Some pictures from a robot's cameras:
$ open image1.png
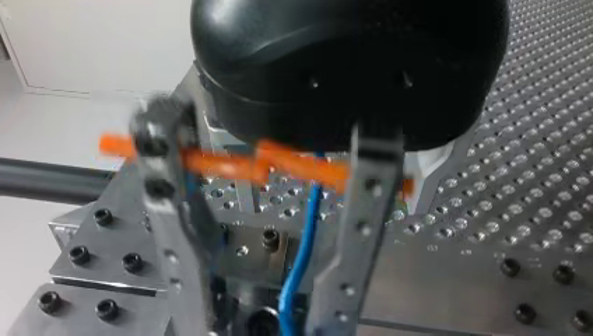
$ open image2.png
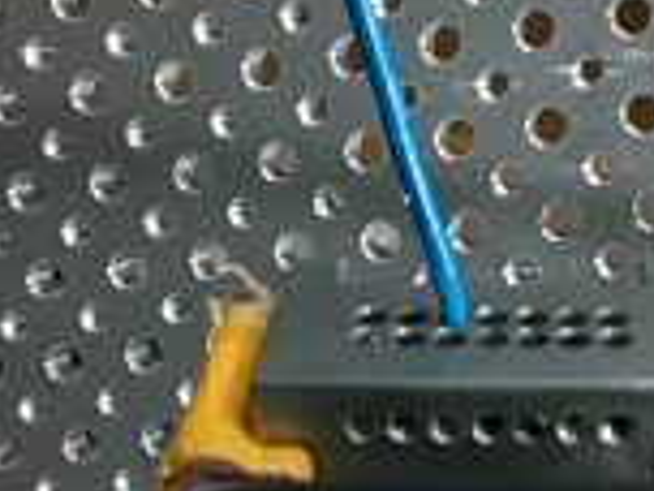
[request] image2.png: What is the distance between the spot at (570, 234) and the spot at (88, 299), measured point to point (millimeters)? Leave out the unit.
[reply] 113
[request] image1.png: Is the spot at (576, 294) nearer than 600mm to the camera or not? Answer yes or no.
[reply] yes
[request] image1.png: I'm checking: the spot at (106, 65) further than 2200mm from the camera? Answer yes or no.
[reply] no
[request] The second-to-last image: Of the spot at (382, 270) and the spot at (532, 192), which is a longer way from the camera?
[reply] spot at (532, 192)
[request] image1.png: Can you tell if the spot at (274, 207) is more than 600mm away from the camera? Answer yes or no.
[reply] no
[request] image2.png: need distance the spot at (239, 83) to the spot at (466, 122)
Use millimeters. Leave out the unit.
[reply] 51
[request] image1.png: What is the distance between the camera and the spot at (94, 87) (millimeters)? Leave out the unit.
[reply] 1602
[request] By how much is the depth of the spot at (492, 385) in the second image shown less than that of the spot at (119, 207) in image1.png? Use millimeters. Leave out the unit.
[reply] 147
